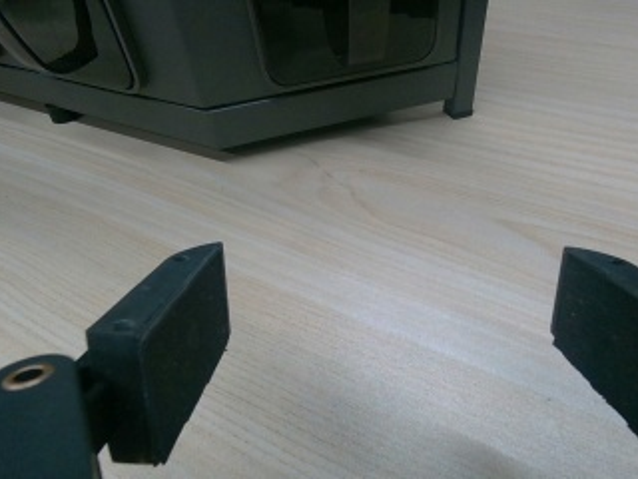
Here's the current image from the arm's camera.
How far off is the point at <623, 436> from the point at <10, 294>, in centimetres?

They're about 21 centimetres apart.

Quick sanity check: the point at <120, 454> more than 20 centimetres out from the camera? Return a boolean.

False

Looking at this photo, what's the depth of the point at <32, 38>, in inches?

Roughly 8 inches.

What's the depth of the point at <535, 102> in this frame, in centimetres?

I'd say 24 centimetres.

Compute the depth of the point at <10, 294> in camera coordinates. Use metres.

Its depth is about 0.17 metres.

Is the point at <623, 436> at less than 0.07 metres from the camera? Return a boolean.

False

